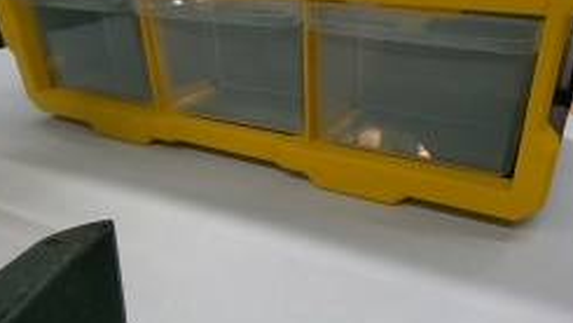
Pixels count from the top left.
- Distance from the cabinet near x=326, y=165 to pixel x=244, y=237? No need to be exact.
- Approx. 7 cm.
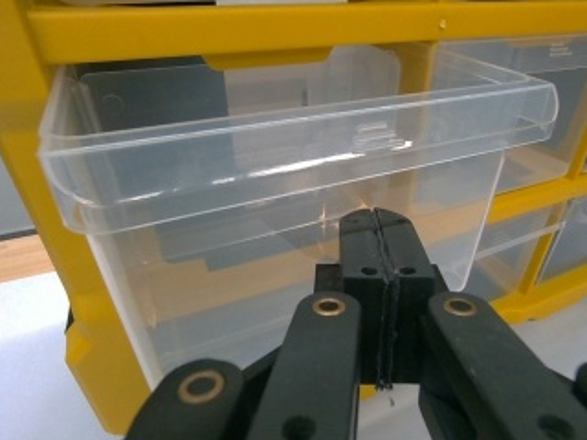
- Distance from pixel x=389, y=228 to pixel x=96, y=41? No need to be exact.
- Approx. 9 cm.
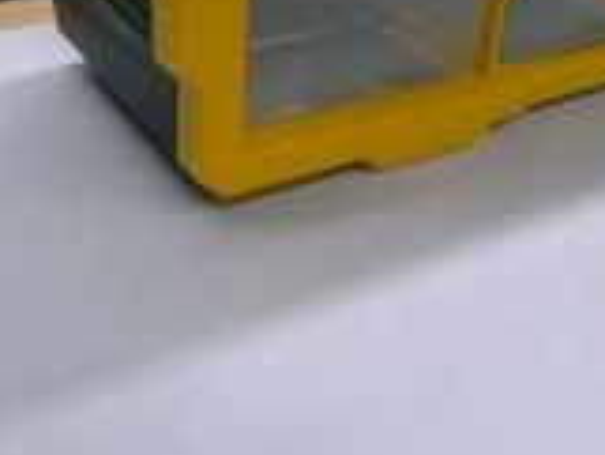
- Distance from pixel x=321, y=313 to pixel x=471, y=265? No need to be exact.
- Approx. 6 cm.
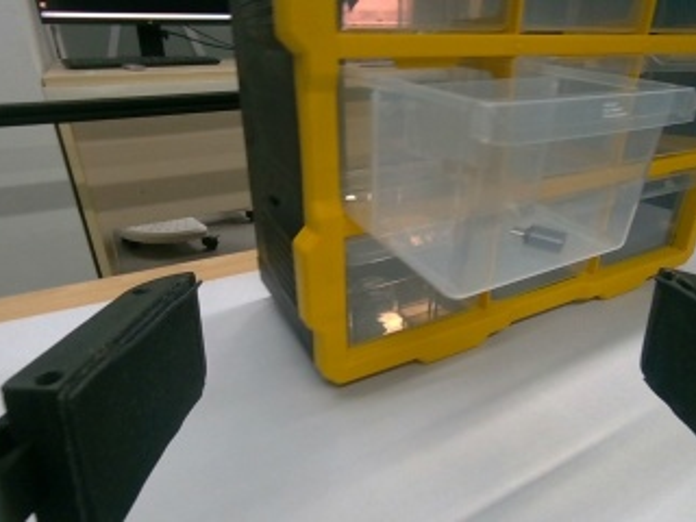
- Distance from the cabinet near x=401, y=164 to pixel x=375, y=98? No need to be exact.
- Approx. 3 cm.
